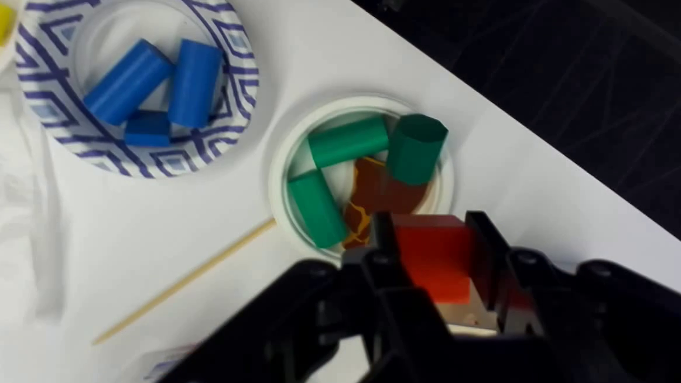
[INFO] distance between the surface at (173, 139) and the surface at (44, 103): 8.5cm
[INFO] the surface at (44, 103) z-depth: 29.9cm
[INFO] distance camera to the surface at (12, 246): 35.8cm
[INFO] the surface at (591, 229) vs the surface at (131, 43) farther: the surface at (591, 229)
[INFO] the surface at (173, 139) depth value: 34.3cm
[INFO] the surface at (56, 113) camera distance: 30.4cm
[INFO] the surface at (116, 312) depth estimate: 38.8cm
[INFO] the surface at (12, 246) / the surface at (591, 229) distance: 49.7cm
